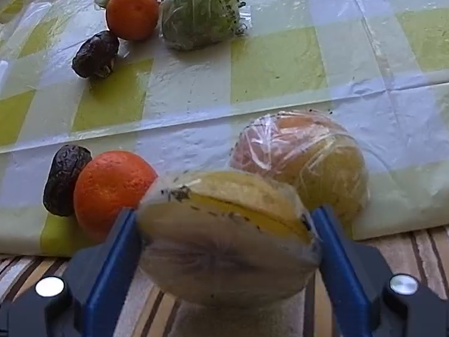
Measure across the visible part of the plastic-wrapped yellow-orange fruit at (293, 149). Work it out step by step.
Physical span ≈ 5.9 cm
Opposite edges: (248, 124), (367, 190)
Apparent span = √((367 - 248)² + (190 - 124)²) = 136 px
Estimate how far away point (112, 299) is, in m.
0.082
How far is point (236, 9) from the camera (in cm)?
24.0
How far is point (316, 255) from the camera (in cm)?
10.3
